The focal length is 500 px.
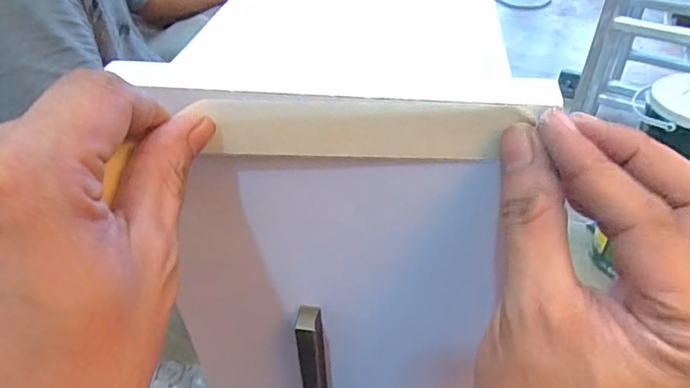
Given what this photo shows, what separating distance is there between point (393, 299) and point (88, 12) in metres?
0.554

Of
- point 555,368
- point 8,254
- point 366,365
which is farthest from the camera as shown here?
point 366,365

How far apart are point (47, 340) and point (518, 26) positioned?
95.42 inches

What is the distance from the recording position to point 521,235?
6.91 inches

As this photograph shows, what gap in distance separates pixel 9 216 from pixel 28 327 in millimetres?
26

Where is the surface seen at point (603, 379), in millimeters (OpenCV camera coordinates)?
(81, 58, 156)

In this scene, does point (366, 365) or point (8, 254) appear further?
point (366, 365)

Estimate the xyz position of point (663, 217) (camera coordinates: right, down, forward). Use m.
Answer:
(0.099, 0.007, 0.155)

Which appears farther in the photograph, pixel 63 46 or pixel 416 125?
pixel 63 46

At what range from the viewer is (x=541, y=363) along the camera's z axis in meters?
0.166

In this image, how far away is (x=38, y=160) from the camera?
0.117 m

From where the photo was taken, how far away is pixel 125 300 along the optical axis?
0.438 feet

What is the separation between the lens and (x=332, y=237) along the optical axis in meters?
0.255

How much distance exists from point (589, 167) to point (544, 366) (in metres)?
0.067

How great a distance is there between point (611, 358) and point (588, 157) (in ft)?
0.213

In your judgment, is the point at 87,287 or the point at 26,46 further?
the point at 26,46

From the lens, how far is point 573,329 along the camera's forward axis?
0.163 m

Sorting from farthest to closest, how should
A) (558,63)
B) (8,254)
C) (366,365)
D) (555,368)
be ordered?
(558,63) > (366,365) > (555,368) > (8,254)

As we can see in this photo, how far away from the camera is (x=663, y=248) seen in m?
0.155

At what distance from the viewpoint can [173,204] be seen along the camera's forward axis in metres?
0.171

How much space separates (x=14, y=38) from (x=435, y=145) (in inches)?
21.39

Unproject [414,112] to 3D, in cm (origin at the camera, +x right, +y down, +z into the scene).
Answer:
(2.7, -3.2, 19.2)

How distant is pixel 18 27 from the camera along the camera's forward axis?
0.537m
